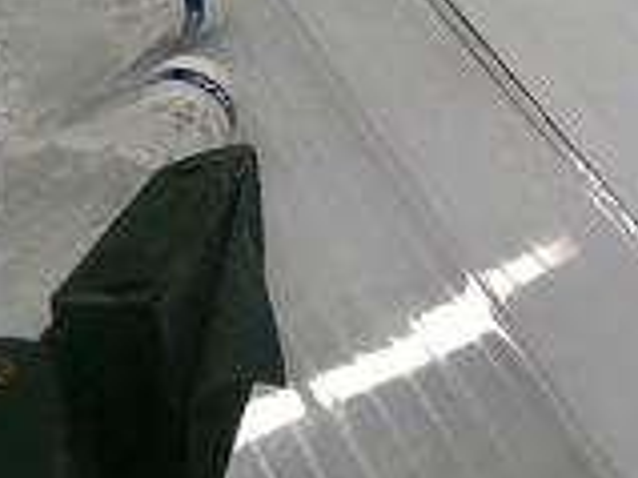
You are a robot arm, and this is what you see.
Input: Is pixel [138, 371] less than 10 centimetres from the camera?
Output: yes
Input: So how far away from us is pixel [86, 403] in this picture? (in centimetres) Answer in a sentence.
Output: From where the picture was taken, pixel [86, 403] is about 8.4 centimetres away.
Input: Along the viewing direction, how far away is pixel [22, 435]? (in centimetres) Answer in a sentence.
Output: Pixel [22, 435] sits 7.1 centimetres from the camera.
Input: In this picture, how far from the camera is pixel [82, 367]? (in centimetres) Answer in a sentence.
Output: The range from the camera to pixel [82, 367] is 8.3 centimetres.
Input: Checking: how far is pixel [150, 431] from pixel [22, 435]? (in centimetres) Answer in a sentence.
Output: Between pixel [150, 431] and pixel [22, 435], the distance is 1.5 centimetres.
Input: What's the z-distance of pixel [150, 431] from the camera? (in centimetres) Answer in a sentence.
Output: Pixel [150, 431] lies at roughly 8.4 centimetres from the camera.
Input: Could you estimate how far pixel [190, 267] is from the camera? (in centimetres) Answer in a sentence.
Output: In this image, the depth of pixel [190, 267] is roughly 9.1 centimetres.
